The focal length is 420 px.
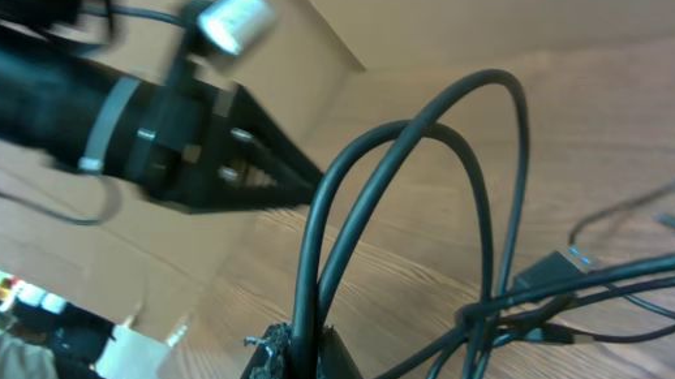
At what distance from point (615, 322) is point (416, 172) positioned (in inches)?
13.68

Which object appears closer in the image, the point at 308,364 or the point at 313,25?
the point at 308,364

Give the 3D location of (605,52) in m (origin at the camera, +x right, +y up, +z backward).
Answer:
(0.347, 0.178, -0.567)

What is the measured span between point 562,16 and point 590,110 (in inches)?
5.69

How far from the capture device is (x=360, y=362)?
1.787 feet

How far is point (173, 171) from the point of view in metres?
0.197

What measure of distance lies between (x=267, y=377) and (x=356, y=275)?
22.91 inches

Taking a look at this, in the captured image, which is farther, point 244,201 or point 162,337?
point 162,337

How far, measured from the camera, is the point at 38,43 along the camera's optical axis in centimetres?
19.8

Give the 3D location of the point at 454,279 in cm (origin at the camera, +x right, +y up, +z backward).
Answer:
(14.2, -11.0, -52.4)

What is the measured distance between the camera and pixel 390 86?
883 mm

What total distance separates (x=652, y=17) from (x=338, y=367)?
0.627 metres

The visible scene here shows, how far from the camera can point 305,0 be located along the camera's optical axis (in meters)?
0.960

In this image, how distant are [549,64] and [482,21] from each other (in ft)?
0.403

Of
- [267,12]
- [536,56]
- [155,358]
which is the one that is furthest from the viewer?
[155,358]

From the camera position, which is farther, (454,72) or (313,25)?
(313,25)

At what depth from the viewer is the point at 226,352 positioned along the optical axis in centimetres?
74.5

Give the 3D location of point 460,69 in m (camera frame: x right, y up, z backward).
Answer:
(0.215, 0.210, -0.756)

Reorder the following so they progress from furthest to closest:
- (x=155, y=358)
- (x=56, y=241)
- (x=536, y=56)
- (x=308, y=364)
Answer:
(x=155, y=358) > (x=56, y=241) > (x=536, y=56) > (x=308, y=364)

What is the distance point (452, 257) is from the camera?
54.4cm

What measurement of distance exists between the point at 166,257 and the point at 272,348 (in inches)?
33.45

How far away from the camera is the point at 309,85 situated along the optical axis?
100.0cm

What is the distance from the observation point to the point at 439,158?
0.664 meters
